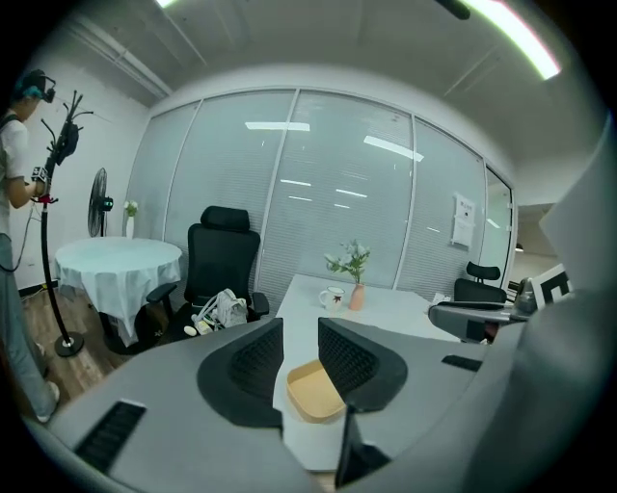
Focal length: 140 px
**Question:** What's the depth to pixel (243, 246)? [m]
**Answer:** 0.983 metres

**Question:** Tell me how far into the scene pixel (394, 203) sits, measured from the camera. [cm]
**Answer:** 99.6 centimetres

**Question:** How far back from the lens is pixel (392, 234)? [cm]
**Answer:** 101.7 centimetres

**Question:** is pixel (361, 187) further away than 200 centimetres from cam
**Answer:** no

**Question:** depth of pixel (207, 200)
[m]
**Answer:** 1.062 metres

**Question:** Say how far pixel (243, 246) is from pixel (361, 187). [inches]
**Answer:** 37.9 inches

